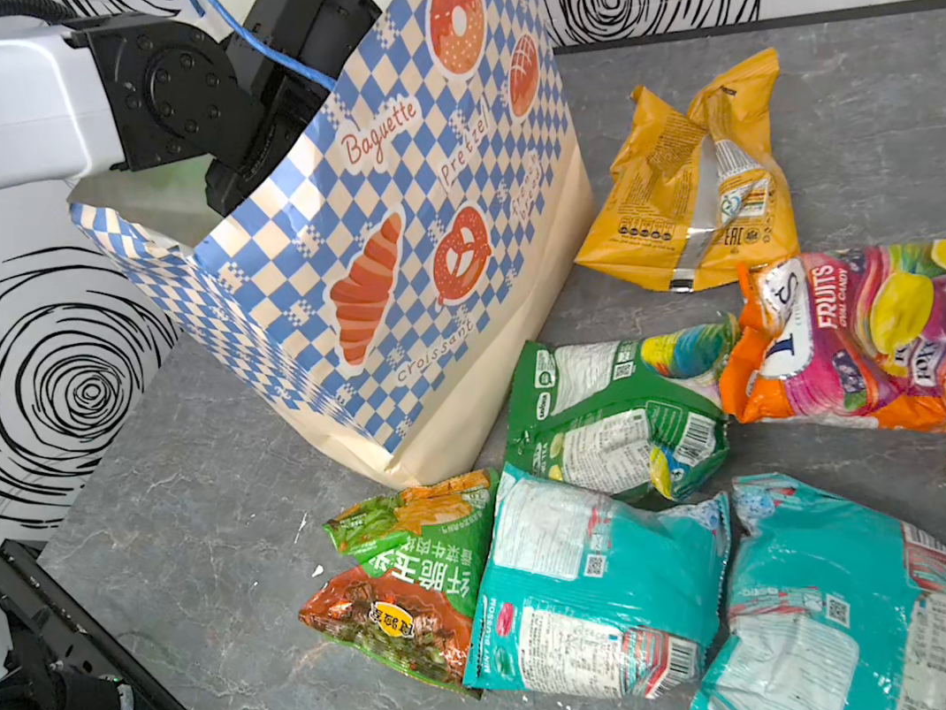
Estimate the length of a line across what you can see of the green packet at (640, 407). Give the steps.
Real span: about 15.0 cm
Opposite edges: (510, 399), (723, 413)
Span in the image = sqrt((723 - 510)^2 + (413 - 399)^2) = 213 px
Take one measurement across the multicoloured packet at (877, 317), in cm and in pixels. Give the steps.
Real span: about 10.4 cm
Opposite edges: (870, 247), (889, 427)
Span in the image = sqrt((889 - 870)^2 + (427 - 247)^2) = 181 px
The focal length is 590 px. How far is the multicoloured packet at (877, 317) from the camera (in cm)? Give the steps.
Distance = focal length * real span / span in the image = 590 * 10.4 / 181 = 33.9 cm
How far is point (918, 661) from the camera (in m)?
0.259
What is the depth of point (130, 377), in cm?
76.6
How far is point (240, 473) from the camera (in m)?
0.572
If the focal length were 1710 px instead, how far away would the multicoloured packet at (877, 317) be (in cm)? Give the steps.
Distance = focal length * real span / span in the image = 1710 * 10.4 / 181 = 98.3 cm
